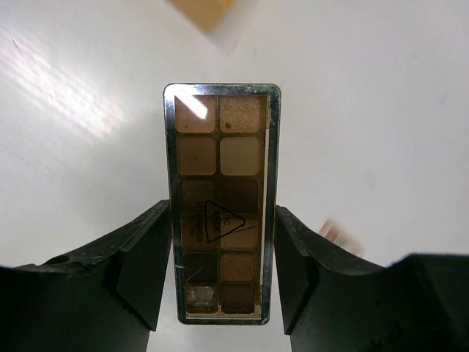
From where this photo was taken, how far away is the multicolour eyeshadow palette? Say it as you would aloud. Answer: thirteen centimetres
Set the gripper width for the multicolour eyeshadow palette: how wide is it? Say it as you would aloud. Answer: five centimetres
